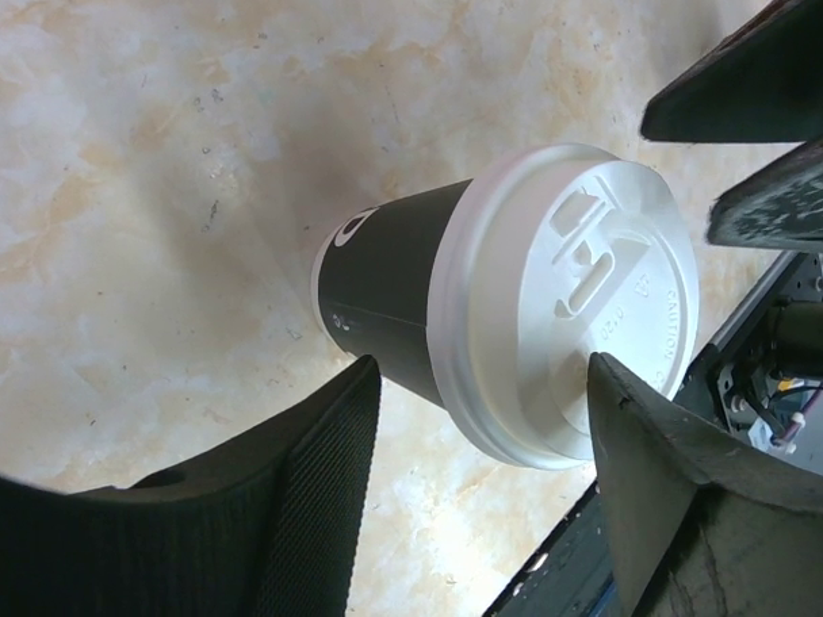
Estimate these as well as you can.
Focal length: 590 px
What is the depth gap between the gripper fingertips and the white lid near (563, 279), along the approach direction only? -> Estimated 1.0cm.
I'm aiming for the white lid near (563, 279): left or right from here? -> right
